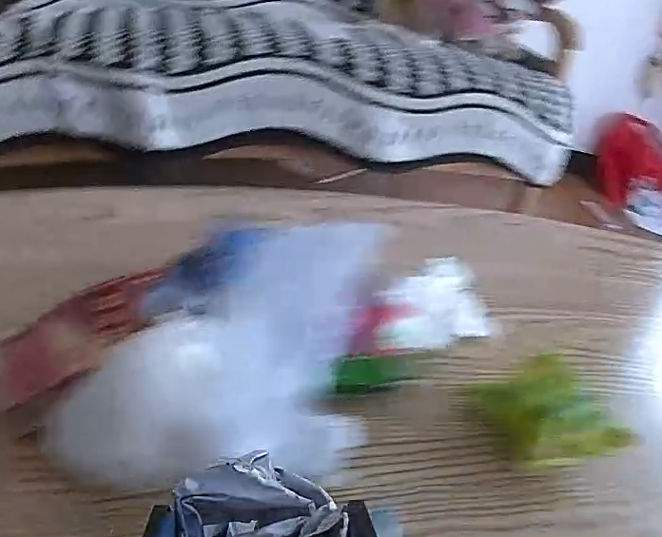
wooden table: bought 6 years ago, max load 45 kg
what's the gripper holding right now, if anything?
a crumpled silvery-grey wrapper

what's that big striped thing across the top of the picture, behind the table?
a black and white patterned cloth cover

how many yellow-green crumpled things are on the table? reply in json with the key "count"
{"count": 1}

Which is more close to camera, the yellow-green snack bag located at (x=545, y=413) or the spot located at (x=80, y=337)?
the spot located at (x=80, y=337)

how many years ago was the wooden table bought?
the wooden table was bought 6 years ago.

